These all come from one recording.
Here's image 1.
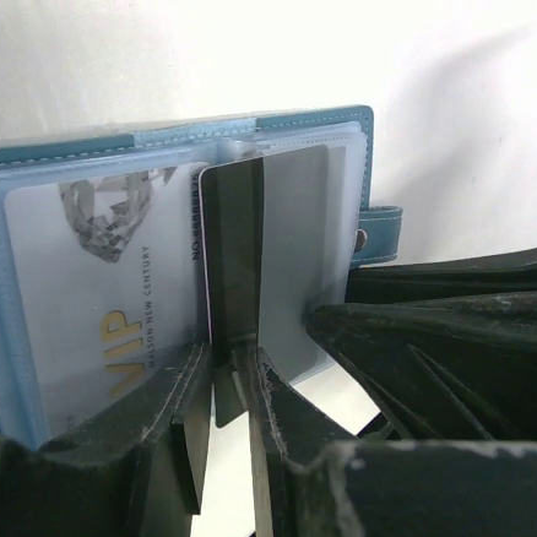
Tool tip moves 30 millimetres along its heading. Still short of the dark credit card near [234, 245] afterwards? No
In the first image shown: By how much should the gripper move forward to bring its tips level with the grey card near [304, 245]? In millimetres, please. 34
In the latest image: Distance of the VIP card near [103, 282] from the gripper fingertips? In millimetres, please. 45
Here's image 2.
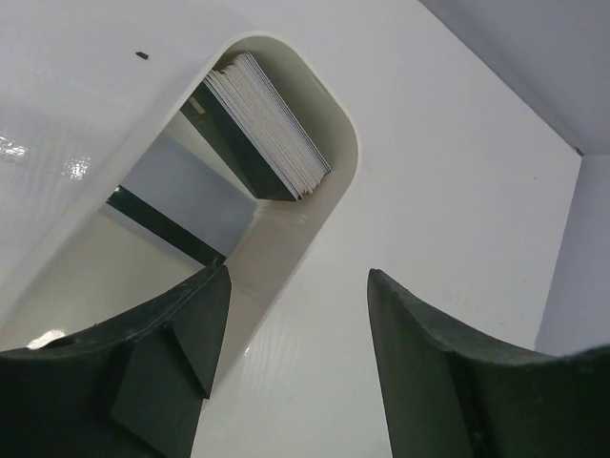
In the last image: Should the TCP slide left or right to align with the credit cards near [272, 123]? left
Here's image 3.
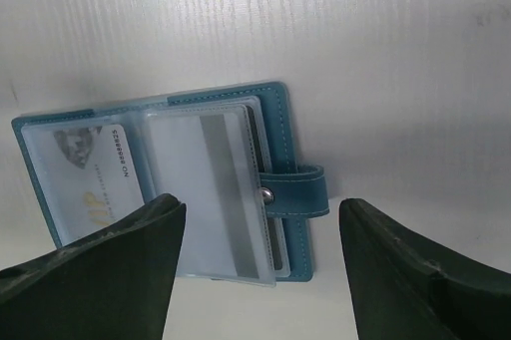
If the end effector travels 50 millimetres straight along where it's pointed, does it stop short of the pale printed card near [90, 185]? No
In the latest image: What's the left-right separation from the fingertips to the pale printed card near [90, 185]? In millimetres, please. 91 left
